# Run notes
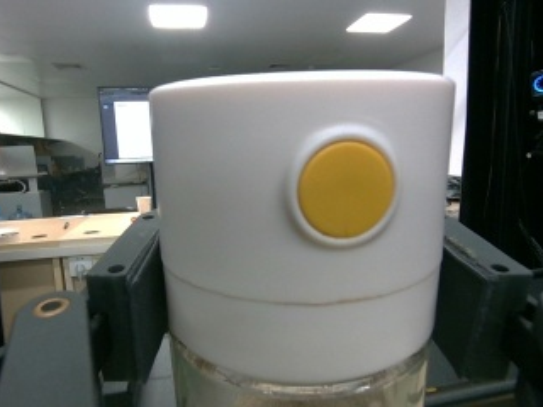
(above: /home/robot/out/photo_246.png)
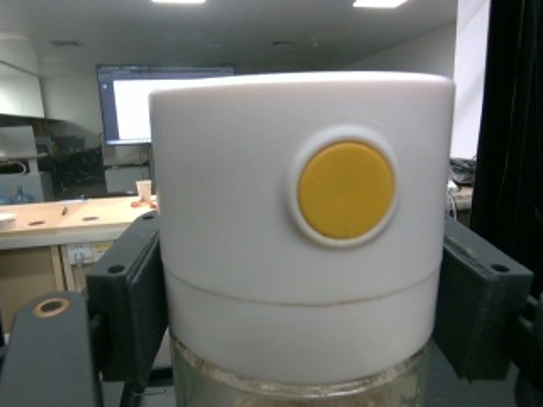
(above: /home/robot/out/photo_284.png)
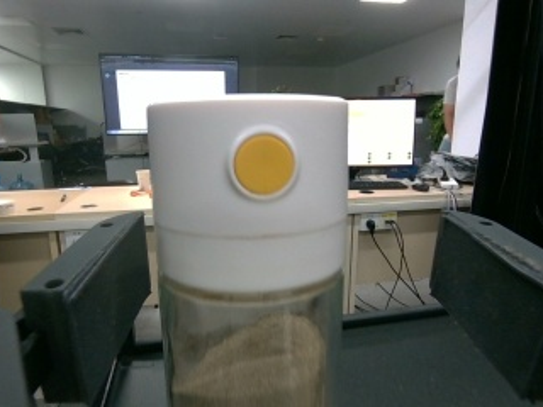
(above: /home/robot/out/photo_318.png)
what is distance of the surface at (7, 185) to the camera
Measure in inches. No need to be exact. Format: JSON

{"value_in": 142}

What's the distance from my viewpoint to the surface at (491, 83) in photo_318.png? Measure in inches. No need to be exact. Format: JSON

{"value_in": 43}

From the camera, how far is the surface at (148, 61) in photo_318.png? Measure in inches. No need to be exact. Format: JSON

{"value_in": 137}

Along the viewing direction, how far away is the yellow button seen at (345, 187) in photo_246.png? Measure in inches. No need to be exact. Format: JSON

{"value_in": 2}

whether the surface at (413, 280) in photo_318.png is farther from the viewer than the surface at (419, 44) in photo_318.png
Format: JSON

{"value": false}

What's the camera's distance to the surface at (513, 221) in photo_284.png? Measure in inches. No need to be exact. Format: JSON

{"value_in": 45}

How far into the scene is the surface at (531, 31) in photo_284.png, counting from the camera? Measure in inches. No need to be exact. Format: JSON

{"value_in": 39}

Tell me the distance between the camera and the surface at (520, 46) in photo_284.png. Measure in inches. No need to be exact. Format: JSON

{"value_in": 41}

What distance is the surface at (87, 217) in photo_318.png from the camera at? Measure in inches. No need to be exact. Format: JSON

{"value_in": 50}

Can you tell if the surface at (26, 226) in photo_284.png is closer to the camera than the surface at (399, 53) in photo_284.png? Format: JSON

{"value": true}

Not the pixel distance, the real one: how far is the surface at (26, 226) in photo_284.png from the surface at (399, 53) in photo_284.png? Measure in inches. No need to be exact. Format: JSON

{"value_in": 178}

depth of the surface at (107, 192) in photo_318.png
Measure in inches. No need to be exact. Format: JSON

{"value_in": 63}

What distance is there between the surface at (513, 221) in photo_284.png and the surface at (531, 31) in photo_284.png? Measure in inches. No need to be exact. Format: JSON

{"value_in": 21}

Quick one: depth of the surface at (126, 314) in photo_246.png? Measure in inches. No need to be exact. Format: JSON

{"value_in": 3}

